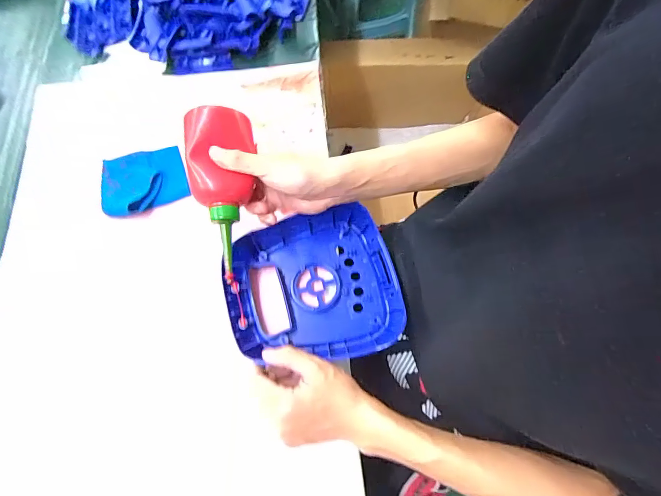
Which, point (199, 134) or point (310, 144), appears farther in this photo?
point (310, 144)

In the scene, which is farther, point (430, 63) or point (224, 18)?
point (430, 63)

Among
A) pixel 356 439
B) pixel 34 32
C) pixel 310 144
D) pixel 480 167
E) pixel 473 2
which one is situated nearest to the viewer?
pixel 356 439

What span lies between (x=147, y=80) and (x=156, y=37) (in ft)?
0.21

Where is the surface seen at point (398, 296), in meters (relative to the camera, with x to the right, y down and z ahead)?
(0.073, 0.052, 0.394)

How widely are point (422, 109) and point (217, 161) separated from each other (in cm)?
111.8

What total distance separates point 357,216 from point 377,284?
0.279ft

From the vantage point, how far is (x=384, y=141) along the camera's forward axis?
1.37 metres

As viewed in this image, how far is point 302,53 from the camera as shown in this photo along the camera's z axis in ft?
1.78

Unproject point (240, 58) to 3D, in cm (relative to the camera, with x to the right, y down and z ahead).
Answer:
(-13.1, -27.5, 52.7)

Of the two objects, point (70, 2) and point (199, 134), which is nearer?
point (199, 134)

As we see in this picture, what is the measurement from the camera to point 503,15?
3.381ft

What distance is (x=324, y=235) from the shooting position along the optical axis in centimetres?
44.3

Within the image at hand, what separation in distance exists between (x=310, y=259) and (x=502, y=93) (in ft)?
0.84

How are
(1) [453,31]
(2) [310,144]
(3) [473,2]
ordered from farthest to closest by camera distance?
(1) [453,31] > (3) [473,2] > (2) [310,144]

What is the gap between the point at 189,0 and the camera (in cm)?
50.0

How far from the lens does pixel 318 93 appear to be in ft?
1.68

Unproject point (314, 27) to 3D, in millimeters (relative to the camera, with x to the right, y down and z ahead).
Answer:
(-24, -340, 563)

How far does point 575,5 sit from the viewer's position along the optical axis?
0.24 metres

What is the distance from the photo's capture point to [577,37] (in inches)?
9.95

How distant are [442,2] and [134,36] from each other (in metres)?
1.05

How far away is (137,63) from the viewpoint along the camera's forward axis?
534 mm

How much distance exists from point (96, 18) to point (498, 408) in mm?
748
